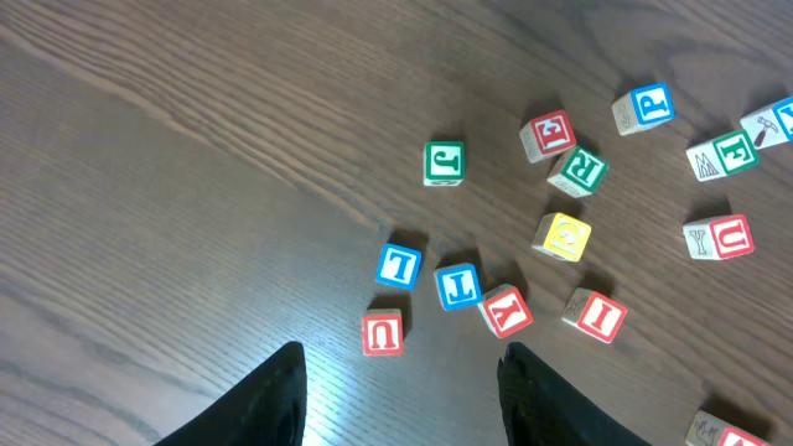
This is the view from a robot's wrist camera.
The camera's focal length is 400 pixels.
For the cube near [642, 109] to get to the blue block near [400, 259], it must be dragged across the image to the left.
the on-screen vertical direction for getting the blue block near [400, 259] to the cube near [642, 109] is up
